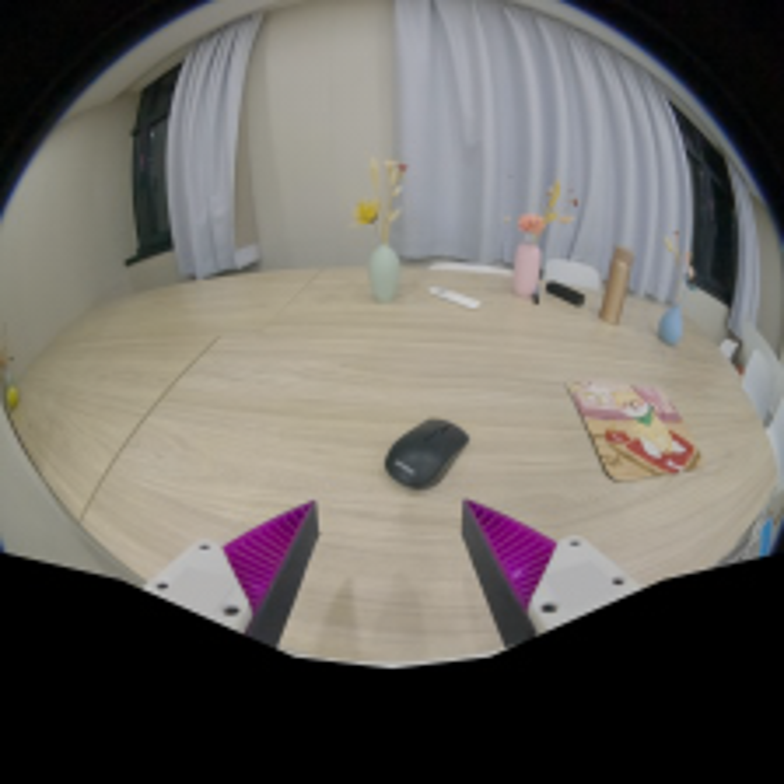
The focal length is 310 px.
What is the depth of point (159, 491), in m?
0.279
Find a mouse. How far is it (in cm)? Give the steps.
Pixel: (425, 453)
Endpoints: (409, 435), (443, 470)
Apparent size = √((443 - 409)² + (470 - 435)²) = 49 px
Actual size ≈ 5.2 cm
Distance = focal length × actual size / apparent size = 310 × 5.2 / 49 = 32.9 cm
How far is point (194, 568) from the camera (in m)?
0.074
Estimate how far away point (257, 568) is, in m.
0.090
